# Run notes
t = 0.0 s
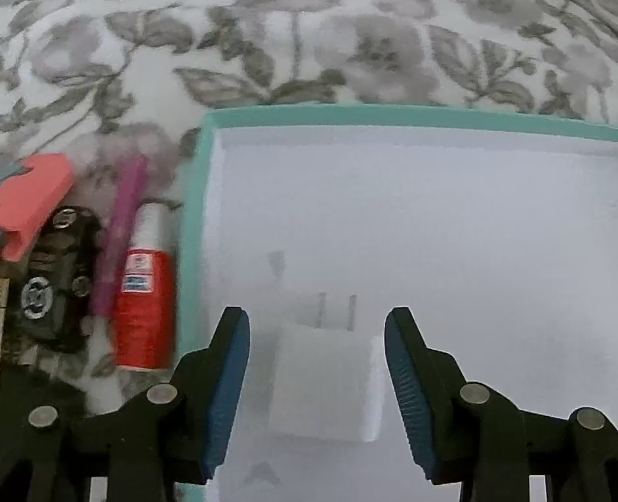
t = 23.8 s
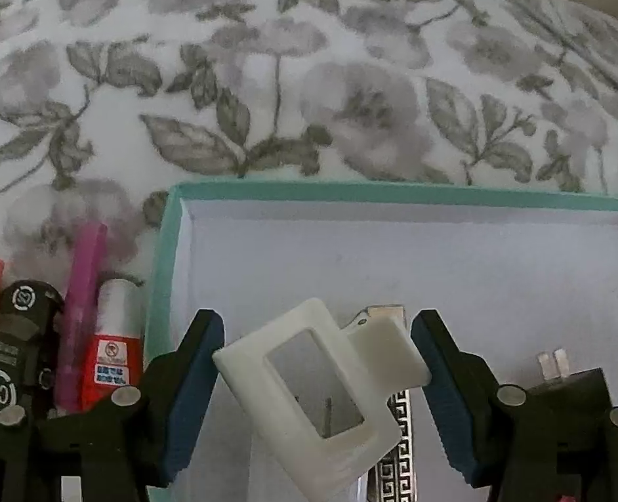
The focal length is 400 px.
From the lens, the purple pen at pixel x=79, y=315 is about 14.6 centimetres away.
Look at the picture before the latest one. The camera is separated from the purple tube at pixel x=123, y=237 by 17.4 centimetres.
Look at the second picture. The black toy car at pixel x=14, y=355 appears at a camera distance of 12.6 centimetres.
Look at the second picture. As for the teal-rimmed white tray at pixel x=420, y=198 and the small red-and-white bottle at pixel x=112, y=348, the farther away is the teal-rimmed white tray.
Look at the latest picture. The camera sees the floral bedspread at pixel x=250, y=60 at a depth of 19.5 centimetres.
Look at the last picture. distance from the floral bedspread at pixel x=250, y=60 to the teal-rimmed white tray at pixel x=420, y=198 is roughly 11.4 centimetres
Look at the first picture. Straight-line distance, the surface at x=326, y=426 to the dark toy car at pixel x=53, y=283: 13.0 centimetres.
